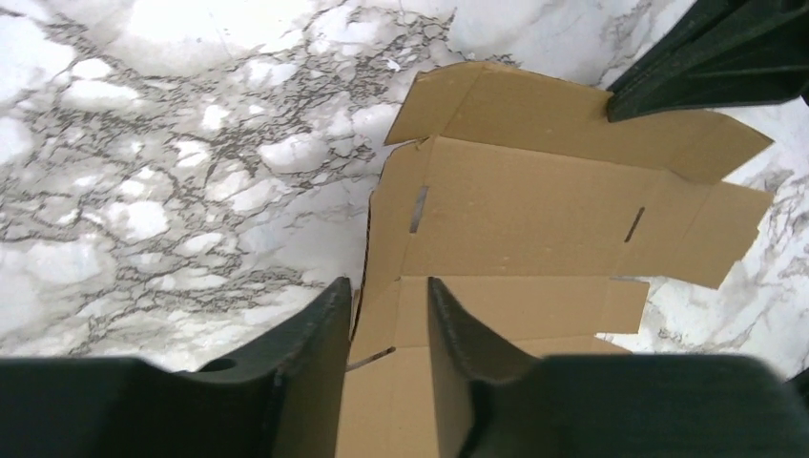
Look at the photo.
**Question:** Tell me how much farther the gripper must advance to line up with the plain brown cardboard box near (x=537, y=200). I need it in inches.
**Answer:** 3.8

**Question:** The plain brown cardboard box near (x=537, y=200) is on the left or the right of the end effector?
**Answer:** right

